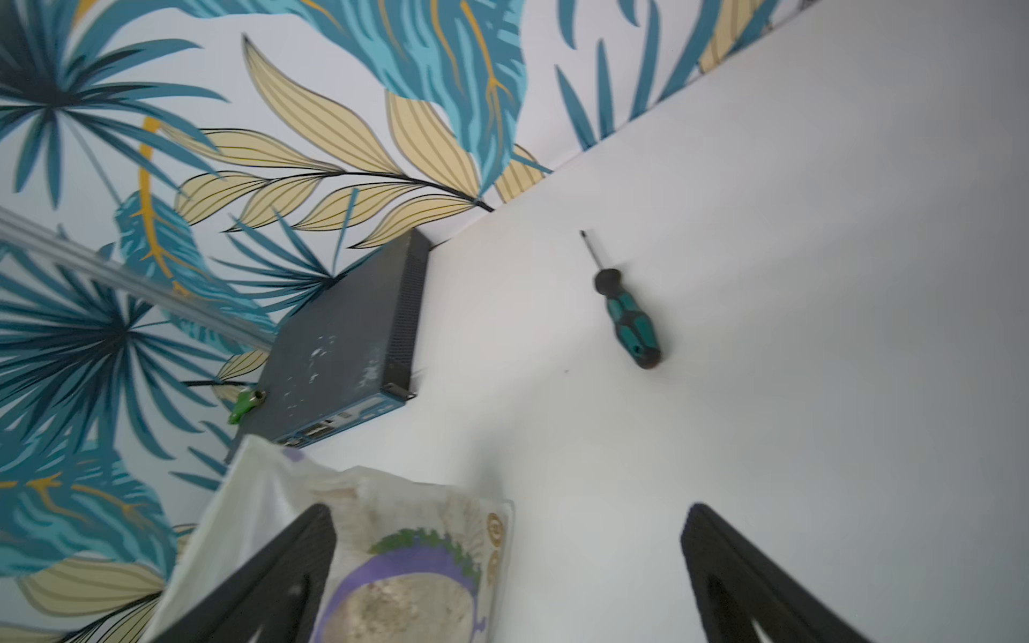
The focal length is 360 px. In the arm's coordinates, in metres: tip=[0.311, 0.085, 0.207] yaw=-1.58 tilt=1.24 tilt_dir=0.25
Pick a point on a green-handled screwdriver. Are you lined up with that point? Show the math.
Green-handled screwdriver: at (634, 327)
Going straight down, the gripper lands at: (699, 587)
Gap right in the image ≈ 0.009 m, after correcting for the viewing angle (in raw pixels, the point is left of the landing spot)
Gap up in the image ≈ 0.154 m
Image right, in the arm's axes = (cos(yaw), sin(yaw)) = (cos(-1.58), sin(-1.58)) = (-0.009, -1.000)
Image up, in the arm's axes = (-sin(yaw), cos(yaw)) = (1.000, -0.009)
Move = gap right * image right + gap up * image up = 0.009 * (-0.009, -1.000) + 0.154 * (1.000, -0.009) = (0.154, -0.010) m
Goal = tip + move = (0.311, 0.085) + (0.154, -0.010) = (0.465, 0.075) m
Distance to move = sqrt(0.154^2 + (-0.010)^2) = 0.154 m
Lined up (within 0.02 m)? 0.154 >= 0.02, so no
